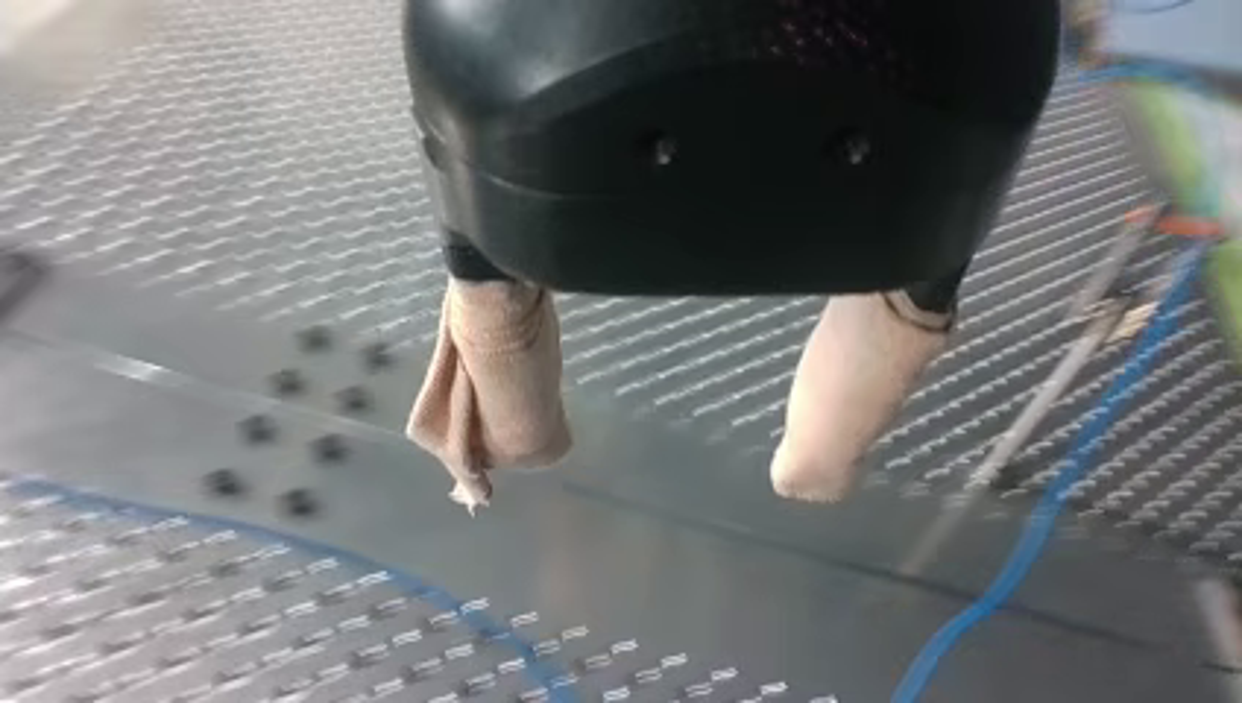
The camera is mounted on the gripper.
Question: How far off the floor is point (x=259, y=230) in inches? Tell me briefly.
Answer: It's 0.0 in up.

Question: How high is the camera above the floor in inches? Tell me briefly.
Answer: It's 12.4 in up.

